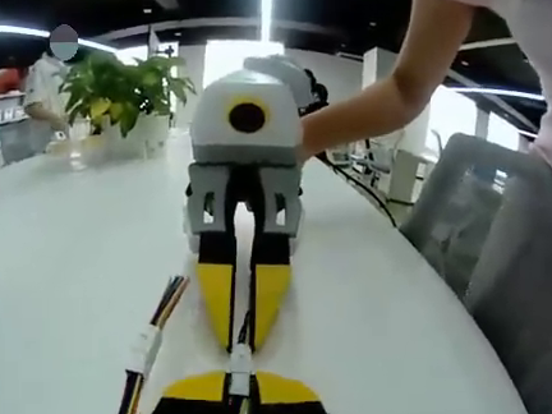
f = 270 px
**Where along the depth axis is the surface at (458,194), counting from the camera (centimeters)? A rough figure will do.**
The camera is 29 centimeters from the surface at (458,194).

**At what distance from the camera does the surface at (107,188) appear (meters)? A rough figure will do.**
That's 0.40 meters.

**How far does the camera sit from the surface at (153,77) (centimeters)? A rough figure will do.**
The surface at (153,77) sits about 58 centimeters away.

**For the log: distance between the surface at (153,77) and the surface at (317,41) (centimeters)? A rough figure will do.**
approx 516 centimeters

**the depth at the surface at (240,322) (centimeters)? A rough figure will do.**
The camera is 16 centimeters from the surface at (240,322).

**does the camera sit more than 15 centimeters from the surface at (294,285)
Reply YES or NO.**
YES

